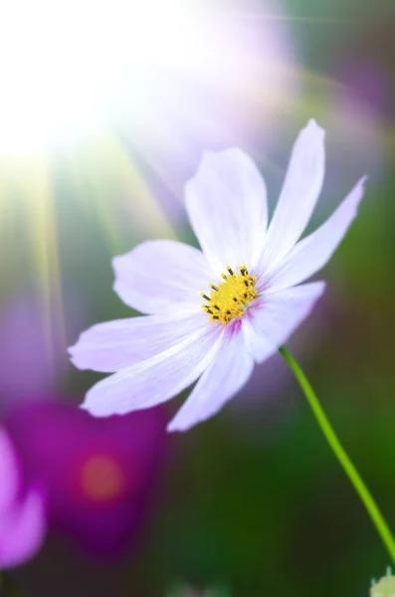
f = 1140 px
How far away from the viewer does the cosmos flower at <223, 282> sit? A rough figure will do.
approximately 24cm
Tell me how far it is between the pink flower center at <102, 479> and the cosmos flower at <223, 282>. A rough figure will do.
approximately 10cm
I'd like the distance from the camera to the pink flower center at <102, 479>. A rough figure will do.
approximately 32cm
